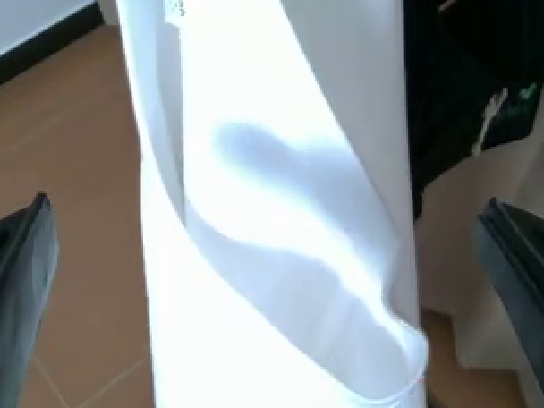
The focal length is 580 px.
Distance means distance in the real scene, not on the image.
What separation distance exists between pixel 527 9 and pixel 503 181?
0.405 meters

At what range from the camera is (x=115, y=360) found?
4.507 ft

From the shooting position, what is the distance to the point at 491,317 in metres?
1.095

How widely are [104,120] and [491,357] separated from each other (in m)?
1.283

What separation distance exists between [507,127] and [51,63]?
167.4cm

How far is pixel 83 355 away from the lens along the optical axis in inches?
54.23

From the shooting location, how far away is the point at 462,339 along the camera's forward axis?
127.5 centimetres

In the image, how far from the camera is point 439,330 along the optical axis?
1.385 metres

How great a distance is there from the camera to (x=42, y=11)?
1.848 metres

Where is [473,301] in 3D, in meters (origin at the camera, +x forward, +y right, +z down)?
(1.161, 0.392, 0.191)

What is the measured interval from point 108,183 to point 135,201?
11.0cm

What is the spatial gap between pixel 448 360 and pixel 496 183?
1.968 ft

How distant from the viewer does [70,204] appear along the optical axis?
1631 mm

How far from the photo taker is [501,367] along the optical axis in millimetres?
1288

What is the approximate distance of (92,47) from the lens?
1.999 m

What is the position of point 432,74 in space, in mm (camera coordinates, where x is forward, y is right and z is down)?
(557, 146, -119)

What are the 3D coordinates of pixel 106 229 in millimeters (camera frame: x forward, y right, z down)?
(1588, -461, 71)

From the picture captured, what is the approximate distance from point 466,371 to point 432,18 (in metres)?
1.020
